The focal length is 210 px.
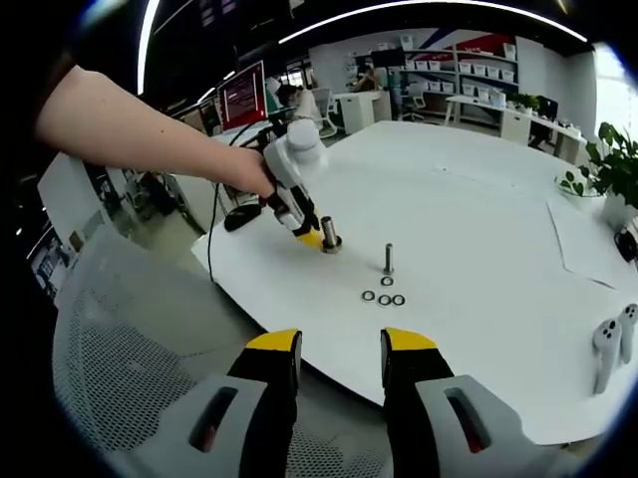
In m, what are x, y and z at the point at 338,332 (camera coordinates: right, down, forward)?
(0.009, 0.125, 0.263)

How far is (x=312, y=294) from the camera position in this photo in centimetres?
31.8

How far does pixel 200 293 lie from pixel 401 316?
381mm

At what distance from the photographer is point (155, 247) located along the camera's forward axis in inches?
79.20

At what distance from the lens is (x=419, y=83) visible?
3.495 metres

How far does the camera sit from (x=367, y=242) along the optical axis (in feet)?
1.236

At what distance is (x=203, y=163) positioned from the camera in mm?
210

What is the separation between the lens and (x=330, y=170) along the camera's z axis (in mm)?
642

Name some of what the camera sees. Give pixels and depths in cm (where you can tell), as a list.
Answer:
- large round white table (478, 229): 33.9 cm
- table stand white desks (514, 127)
- curved light strip (439, 2)
- mesh chair (130, 339)
- red screen (242, 98): 61.4 cm
- green potted plant (610, 164)

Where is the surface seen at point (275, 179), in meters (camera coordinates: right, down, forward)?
(-0.074, -0.078, 0.265)

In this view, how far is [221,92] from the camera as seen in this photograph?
67.0cm

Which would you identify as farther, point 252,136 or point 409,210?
point 252,136

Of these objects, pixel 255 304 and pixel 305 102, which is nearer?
pixel 255 304

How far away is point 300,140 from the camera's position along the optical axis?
21.7 centimetres

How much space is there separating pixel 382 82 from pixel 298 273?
4004 mm

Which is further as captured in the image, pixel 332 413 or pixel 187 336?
pixel 187 336

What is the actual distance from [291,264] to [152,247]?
9.310 ft

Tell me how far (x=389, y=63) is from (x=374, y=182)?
3.598 m
